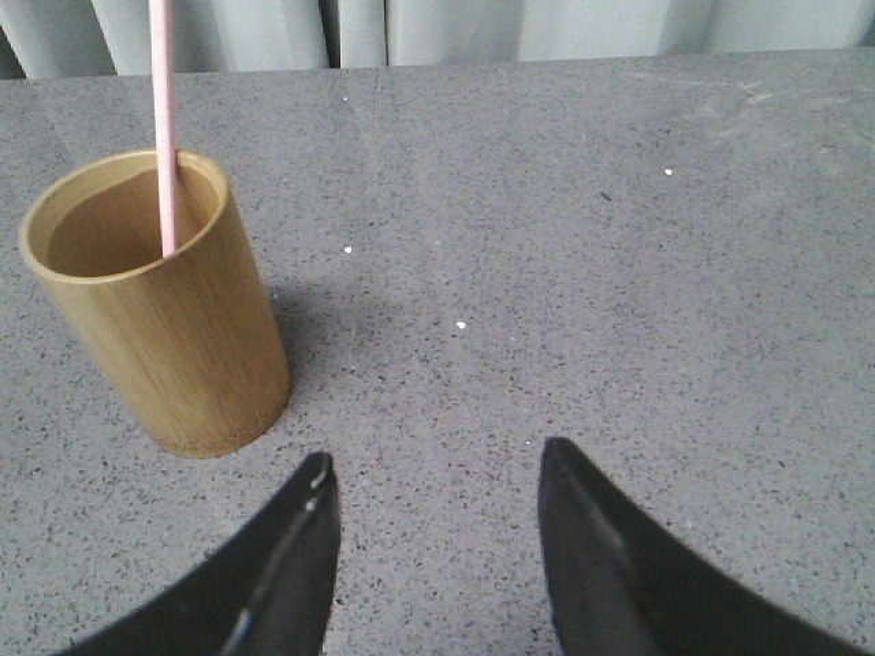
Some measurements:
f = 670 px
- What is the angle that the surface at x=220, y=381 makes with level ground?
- 88 deg
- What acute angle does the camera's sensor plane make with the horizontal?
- 41 deg
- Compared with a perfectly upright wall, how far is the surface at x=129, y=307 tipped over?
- 1 deg
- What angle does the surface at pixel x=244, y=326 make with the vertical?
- 1 deg
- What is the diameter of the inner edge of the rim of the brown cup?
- 76 millimeters
